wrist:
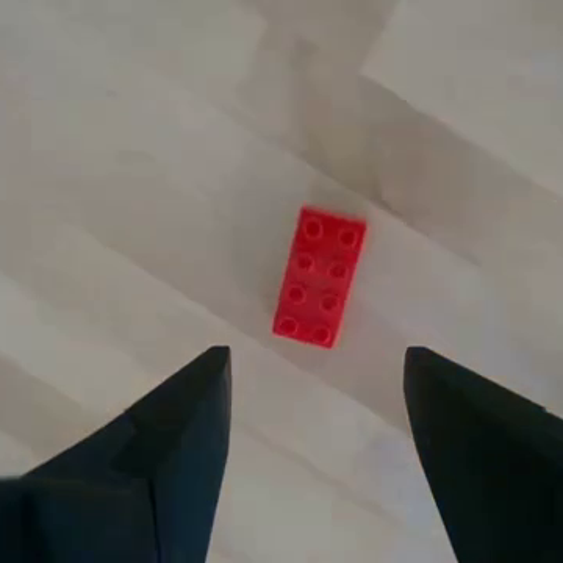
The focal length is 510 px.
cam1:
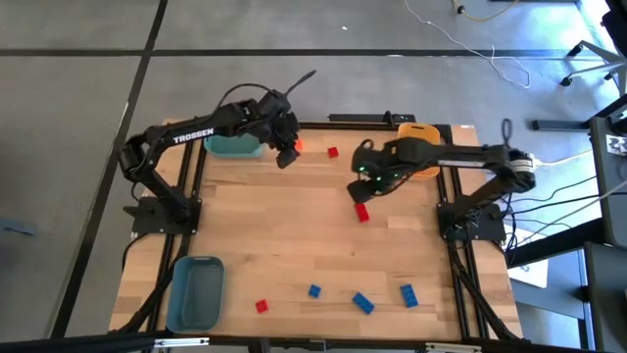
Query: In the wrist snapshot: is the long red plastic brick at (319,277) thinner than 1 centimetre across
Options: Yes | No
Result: No
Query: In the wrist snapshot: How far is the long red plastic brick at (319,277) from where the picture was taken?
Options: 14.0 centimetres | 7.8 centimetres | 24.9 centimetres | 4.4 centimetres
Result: 24.9 centimetres
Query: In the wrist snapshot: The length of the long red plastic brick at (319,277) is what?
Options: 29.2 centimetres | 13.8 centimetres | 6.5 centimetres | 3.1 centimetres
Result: 6.5 centimetres
